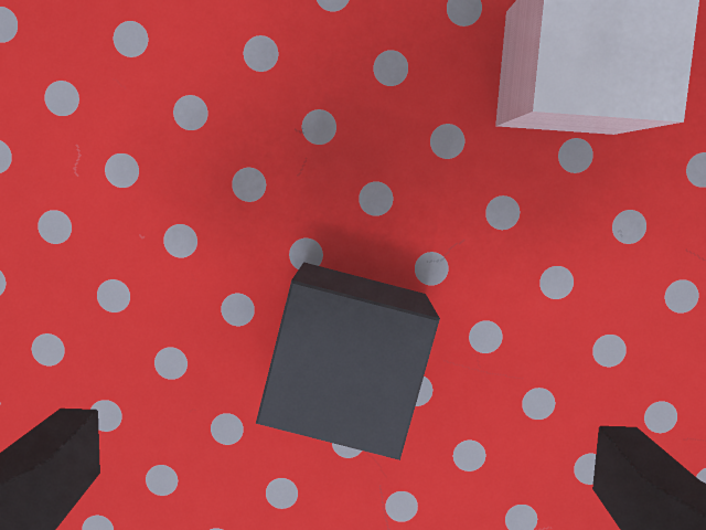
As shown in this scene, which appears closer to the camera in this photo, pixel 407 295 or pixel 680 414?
pixel 407 295

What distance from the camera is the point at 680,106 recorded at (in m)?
0.212

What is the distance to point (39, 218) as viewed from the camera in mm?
277

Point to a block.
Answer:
[596, 64]

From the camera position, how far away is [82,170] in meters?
0.275

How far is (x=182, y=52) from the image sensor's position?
0.268 meters

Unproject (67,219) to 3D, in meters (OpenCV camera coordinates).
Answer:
(-0.116, -0.019, 0.277)

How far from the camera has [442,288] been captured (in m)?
0.279

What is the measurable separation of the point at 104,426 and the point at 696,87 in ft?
0.915

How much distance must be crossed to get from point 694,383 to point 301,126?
0.194 metres

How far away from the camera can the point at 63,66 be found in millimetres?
270

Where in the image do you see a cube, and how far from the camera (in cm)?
(349,361), 23.0 cm

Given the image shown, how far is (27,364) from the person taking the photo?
0.935 ft

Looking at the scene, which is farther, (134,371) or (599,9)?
(134,371)

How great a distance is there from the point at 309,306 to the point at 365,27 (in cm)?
11.6

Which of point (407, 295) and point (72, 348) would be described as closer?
point (407, 295)

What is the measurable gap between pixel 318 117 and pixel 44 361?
153 millimetres

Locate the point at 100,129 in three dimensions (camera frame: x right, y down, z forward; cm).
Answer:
(-10.1, -5.4, 27.2)

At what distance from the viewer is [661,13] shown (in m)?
0.208
